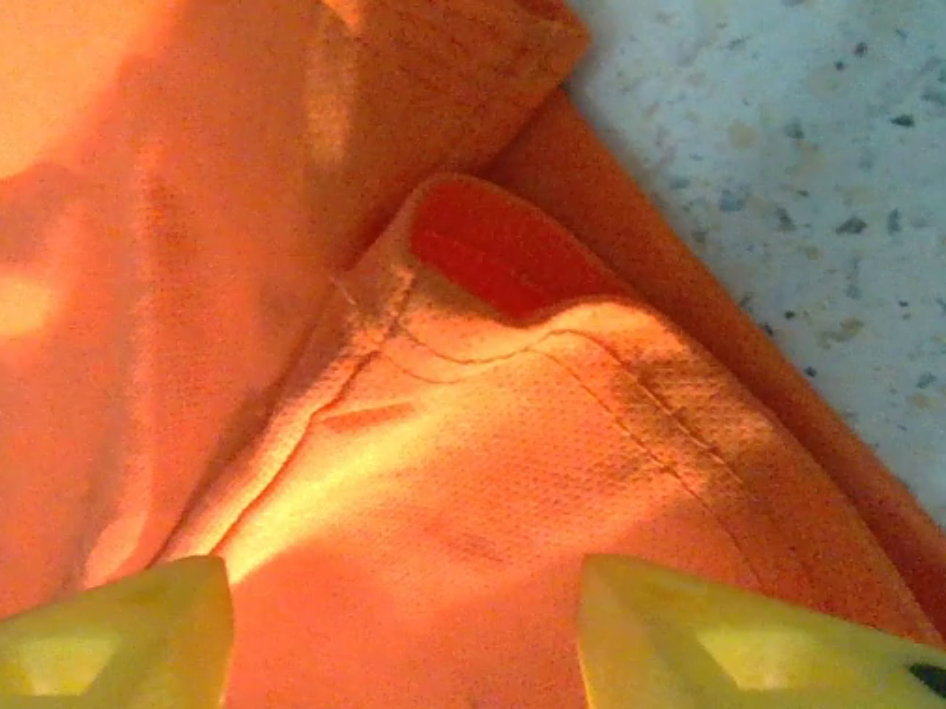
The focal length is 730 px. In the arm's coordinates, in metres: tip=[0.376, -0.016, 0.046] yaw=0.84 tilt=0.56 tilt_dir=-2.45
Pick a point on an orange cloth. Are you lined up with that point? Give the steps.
Orange cloth: pixel (163, 88)
Going straight down, the gripper lands at: (501, 480)
Error right in the picture ~ -0.068 m
Error up in the picture ~ 0.058 m
Picture right, in the arm's axes = (cos(yaw), sin(yaw)) = (cos(0.84), sin(0.84)) = (0.667, 0.745)
Picture up, in the arm's axes = (-sin(yaw), cos(yaw)) = (-0.745, 0.667)
Move = error right * picture right + error up * picture up = -0.068 * (0.667, 0.745) + 0.058 * (-0.745, 0.667) = (-0.089, -0.012) m
Goal = tip + move = (0.376, -0.016) + (-0.089, -0.012) = (0.287, -0.028) m
Distance to move = sqrt((-0.089)**2 + (-0.012)**2) = 0.090 m
Lined up (within 0.02 m)? 0.090 >= 0.02, so no
